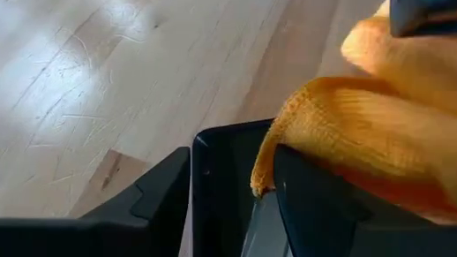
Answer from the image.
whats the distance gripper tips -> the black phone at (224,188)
approx. 1.2 cm

